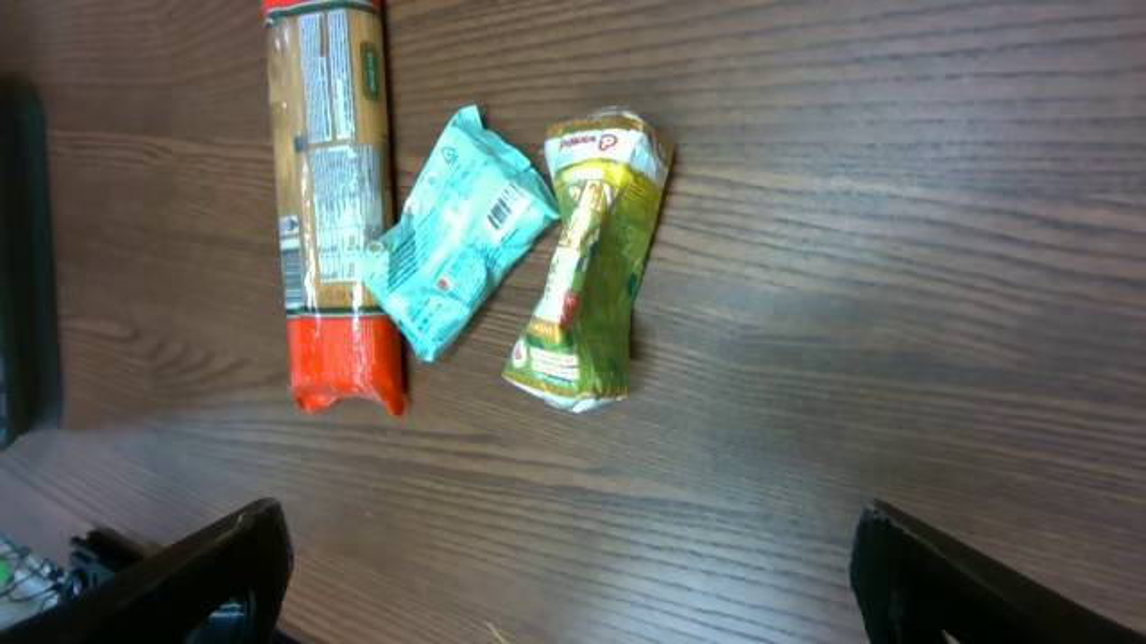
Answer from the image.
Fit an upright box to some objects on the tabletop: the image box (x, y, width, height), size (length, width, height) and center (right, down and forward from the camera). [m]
1. green yellow snack pouch: [505, 107, 170, 306]; [0.133, 0.054, 0.066]; [0.011, -0.029, 0.277] m

